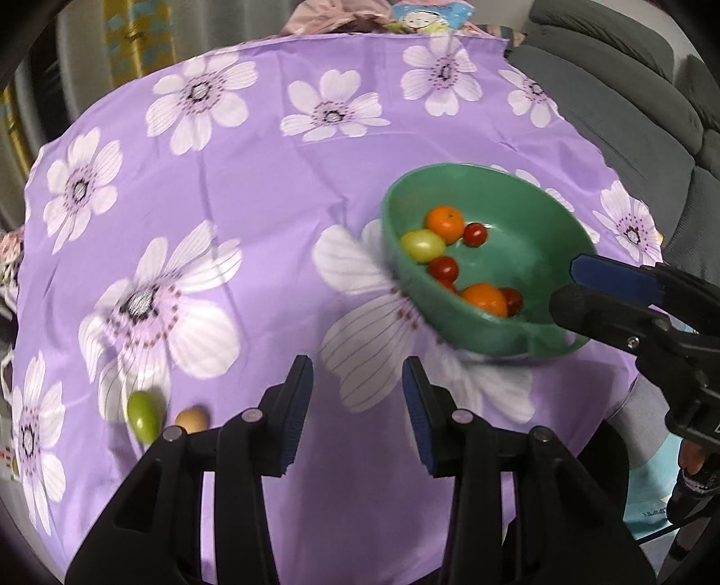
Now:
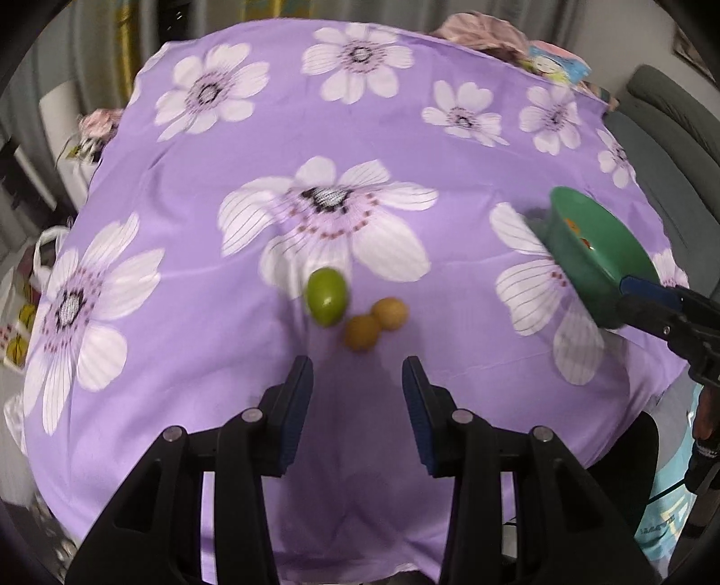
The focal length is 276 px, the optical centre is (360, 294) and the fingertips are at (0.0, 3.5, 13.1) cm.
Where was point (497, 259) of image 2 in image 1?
[322, 313]
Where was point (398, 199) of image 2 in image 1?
[200, 279]
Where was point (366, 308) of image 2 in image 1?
[175, 419]
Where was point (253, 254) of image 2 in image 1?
[97, 385]
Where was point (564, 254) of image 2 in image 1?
[410, 282]
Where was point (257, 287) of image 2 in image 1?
[100, 419]
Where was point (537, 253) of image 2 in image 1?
[375, 287]
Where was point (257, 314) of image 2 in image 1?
[103, 444]
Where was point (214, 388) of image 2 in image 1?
[98, 501]
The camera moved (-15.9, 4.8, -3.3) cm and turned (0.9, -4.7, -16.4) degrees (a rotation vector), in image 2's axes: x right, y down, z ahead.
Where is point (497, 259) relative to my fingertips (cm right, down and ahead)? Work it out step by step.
In image 1: (322, 313)
Lens distortion: too large to triangulate
Depth ≈ 26.0 cm
Right of the camera ≈ 14.3 cm
Down from the camera ≈ -3.7 cm
From the fingertips = (right, down, depth) − fingertips = (14.3, -3.7, 26.0) − (0.0, 3.5, 13.1) = (14.3, -7.2, 12.9) cm
Between the fingers? no
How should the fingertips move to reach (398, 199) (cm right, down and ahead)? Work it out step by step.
In image 1: (200, 279)
Lens distortion: too large to triangulate
Depth ≈ 26.7 cm
Right of the camera ≈ 3.9 cm
Down from the camera ≈ -9.7 cm
From the fingertips = (right, down, depth) − fingertips = (3.9, -9.7, 26.7) − (0.0, 3.5, 13.1) = (3.9, -13.2, 13.6) cm
Between the fingers? no
